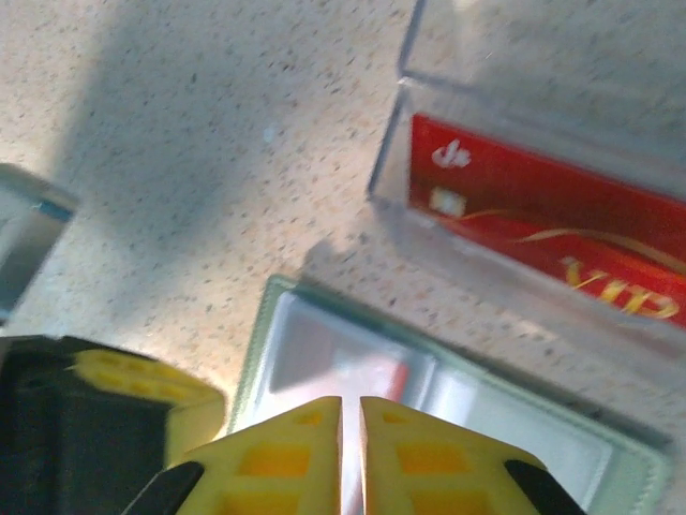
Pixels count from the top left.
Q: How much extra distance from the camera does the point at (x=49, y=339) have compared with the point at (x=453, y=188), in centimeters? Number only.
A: 3.7
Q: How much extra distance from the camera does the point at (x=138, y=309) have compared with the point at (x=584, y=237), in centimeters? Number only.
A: 14.0
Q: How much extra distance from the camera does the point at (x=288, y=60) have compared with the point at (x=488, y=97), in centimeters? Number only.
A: 4.3
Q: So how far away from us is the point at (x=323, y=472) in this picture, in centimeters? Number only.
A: 6.0
